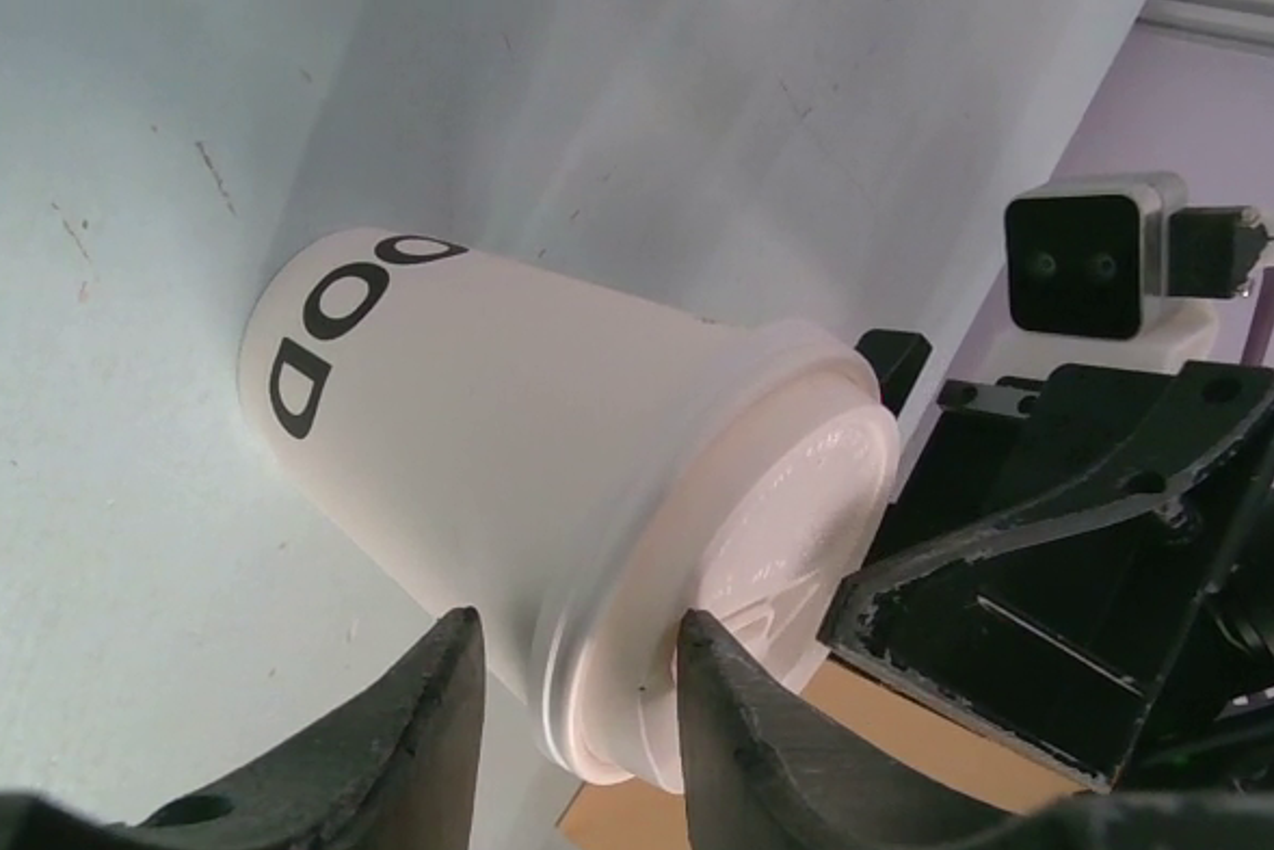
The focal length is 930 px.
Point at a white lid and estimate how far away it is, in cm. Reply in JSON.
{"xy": [768, 537], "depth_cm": 14.9}
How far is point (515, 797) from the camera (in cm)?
42.0
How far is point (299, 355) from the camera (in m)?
0.18
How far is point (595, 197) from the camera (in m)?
0.27
